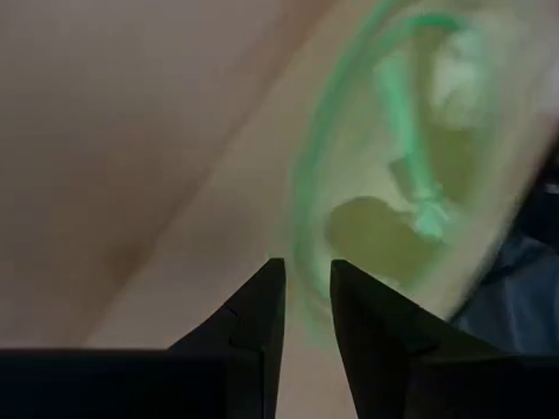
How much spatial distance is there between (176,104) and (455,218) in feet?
0.583

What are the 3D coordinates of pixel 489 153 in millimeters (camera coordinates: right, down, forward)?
(121, -32, 217)

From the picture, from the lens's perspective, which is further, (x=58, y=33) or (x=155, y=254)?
(x=155, y=254)

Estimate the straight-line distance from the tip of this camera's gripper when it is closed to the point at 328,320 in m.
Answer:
0.070

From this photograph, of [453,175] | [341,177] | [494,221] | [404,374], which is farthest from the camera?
[494,221]

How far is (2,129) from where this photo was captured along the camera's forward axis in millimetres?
76

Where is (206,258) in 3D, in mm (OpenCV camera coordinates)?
(-23, 16, 119)

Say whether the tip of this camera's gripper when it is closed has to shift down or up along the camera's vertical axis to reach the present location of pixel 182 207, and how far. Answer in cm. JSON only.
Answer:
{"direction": "up", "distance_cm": 2.1}

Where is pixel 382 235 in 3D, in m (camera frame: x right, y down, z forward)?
(0.048, 0.012, 0.176)

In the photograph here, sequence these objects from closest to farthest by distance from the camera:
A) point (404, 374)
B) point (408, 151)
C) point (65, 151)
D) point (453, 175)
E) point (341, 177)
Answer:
1. point (404, 374)
2. point (65, 151)
3. point (341, 177)
4. point (408, 151)
5. point (453, 175)

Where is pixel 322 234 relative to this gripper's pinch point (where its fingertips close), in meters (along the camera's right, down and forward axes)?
(0.007, -0.010, 0.040)

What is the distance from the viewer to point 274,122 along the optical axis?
11.9cm

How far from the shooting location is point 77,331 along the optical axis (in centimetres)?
9.9

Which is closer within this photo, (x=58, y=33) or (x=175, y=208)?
(x=58, y=33)

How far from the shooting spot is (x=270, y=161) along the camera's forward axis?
12.2 cm

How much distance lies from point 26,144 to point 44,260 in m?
0.027

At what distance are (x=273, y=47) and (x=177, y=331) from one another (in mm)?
92

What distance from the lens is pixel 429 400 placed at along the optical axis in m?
0.053

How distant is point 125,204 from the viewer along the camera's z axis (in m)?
0.097

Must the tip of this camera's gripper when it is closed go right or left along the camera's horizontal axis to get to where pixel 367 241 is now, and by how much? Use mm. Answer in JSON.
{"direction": "right", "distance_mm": 30}

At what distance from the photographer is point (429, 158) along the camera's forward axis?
0.180 m

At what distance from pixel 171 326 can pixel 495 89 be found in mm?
196

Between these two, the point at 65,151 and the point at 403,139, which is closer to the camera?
the point at 65,151

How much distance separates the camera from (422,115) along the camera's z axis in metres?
0.166

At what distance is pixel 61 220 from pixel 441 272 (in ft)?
0.683

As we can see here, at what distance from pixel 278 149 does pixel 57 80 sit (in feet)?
0.212

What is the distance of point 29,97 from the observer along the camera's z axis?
0.252 ft
